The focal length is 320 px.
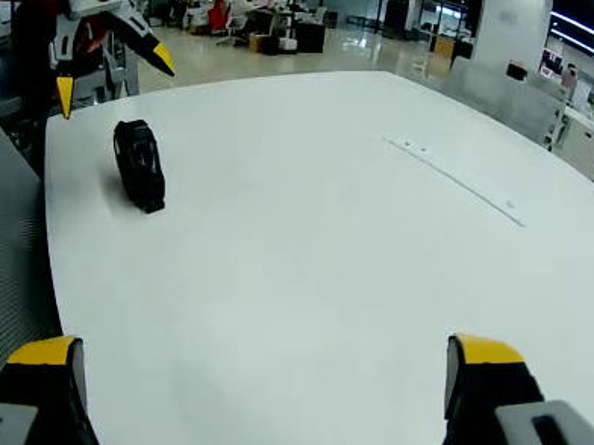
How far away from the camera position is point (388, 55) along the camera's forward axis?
4645mm

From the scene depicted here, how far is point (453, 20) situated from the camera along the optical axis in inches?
179.80

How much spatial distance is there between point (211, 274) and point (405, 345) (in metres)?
0.188

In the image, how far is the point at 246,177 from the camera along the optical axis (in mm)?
423

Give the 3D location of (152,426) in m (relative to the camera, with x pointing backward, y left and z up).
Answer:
(-0.174, 0.095, -0.146)

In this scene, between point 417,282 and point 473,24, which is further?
point 473,24

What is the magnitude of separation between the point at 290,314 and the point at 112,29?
1.274 feet

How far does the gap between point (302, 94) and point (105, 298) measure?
64.7cm

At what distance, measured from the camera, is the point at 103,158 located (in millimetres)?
416

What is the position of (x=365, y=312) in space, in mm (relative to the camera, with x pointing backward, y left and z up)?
(-282, -64, -83)

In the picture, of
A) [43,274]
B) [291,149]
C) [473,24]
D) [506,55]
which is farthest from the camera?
[473,24]

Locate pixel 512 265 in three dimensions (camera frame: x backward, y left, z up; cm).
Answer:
(-35.3, -28.7, -6.4)

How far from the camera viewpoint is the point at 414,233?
0.379m

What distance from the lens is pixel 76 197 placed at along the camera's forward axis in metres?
0.339

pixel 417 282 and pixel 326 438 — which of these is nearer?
pixel 326 438

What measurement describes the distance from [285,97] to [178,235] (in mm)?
499

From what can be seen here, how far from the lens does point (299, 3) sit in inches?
188.51

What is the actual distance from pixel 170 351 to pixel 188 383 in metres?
0.031

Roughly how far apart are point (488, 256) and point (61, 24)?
597 mm

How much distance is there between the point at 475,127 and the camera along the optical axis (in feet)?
2.538

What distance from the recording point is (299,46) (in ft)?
15.101

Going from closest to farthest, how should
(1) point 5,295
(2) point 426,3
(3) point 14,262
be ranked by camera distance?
(1) point 5,295 < (3) point 14,262 < (2) point 426,3

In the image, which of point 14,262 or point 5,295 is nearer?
point 5,295
